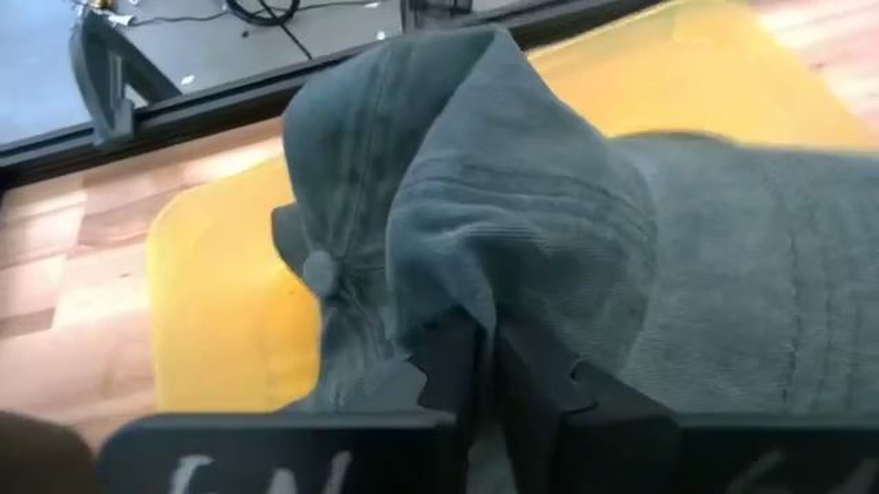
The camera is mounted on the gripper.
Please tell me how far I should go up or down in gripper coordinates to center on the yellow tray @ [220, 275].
0.033m down
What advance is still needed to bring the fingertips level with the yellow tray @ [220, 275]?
Around 0.111m
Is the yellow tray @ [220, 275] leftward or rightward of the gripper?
Left
